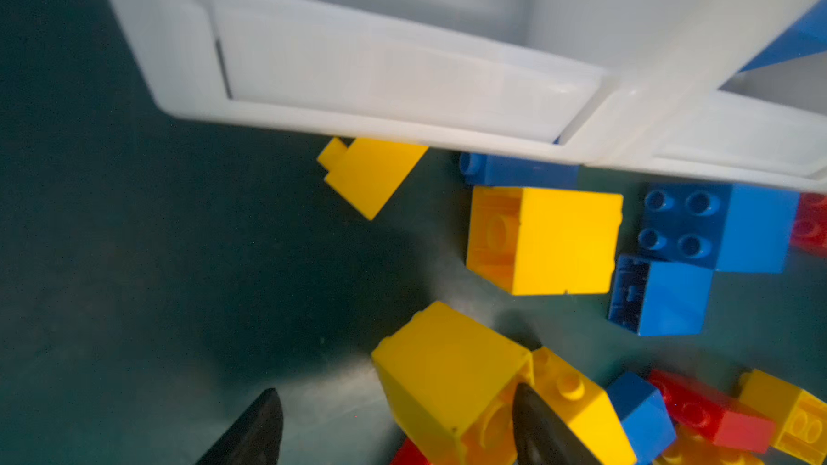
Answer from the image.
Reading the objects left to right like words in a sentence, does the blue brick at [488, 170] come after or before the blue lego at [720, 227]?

before

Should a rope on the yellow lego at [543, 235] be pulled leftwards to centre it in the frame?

yes

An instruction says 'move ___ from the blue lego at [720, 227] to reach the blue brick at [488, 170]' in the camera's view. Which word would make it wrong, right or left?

right

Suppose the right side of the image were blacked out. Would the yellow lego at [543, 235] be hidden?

yes

